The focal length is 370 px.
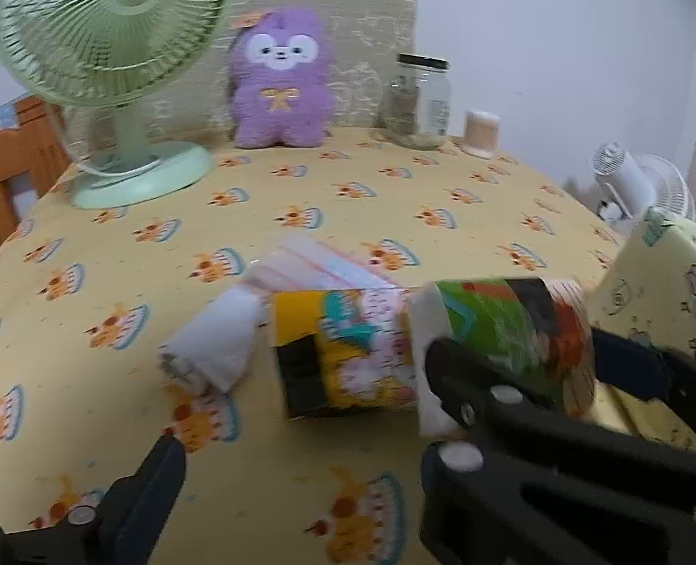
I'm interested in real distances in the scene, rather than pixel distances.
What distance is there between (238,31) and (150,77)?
0.25 metres

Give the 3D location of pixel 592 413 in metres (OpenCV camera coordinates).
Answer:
(0.138, 0.064, 0.163)

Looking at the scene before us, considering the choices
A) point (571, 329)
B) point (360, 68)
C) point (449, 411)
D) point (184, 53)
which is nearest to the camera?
point (449, 411)

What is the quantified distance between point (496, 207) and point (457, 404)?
0.32 m

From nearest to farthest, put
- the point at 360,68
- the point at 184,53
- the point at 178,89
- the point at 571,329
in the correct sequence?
the point at 571,329, the point at 184,53, the point at 178,89, the point at 360,68

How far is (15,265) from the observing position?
22.7 centimetres

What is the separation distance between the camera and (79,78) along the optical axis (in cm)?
20.5

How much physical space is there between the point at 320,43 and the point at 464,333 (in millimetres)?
479

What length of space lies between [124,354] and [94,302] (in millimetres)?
61

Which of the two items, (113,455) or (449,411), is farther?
(113,455)

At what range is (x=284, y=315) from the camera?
0.466ft

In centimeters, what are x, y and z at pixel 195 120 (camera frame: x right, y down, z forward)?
(-22.7, -26.4, 50.8)

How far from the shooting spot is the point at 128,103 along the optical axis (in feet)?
1.02

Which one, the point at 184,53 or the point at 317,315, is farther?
the point at 184,53

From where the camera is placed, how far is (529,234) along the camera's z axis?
32.5 centimetres

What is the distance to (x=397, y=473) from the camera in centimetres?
13.2

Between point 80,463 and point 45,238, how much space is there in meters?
0.26

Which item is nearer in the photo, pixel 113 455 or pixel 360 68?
pixel 113 455

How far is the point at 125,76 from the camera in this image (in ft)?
0.77

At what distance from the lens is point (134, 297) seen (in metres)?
0.20

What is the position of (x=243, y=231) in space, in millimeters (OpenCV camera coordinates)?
(-79, -40, 274)

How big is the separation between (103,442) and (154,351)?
2.24 inches

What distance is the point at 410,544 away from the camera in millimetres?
107
